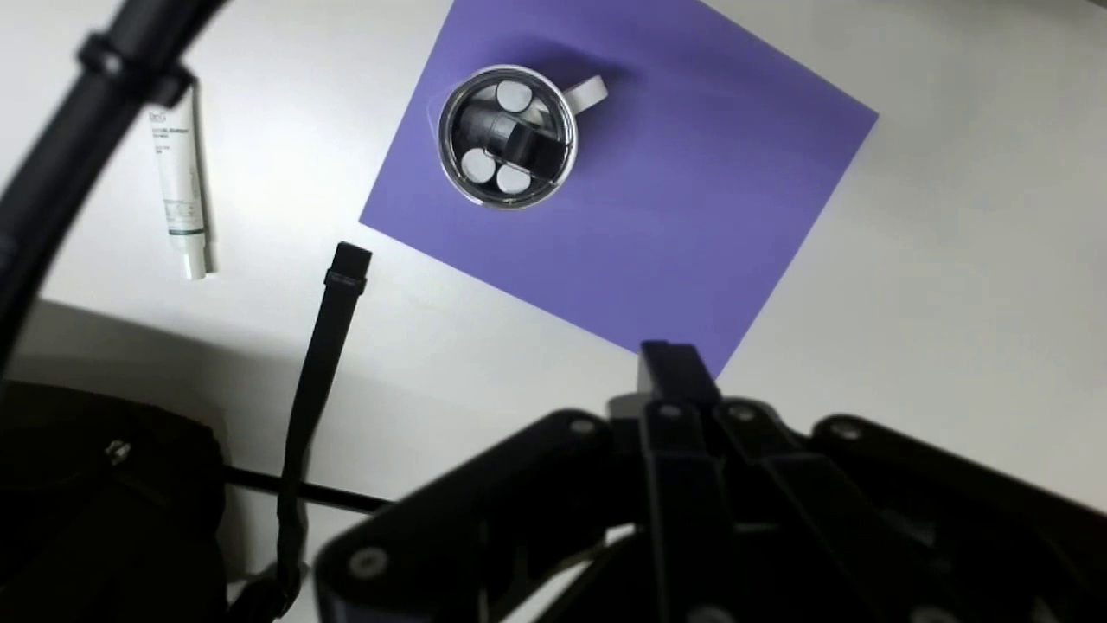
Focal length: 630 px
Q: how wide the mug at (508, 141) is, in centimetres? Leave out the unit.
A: 8.4
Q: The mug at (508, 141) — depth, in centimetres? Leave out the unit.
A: 38.8
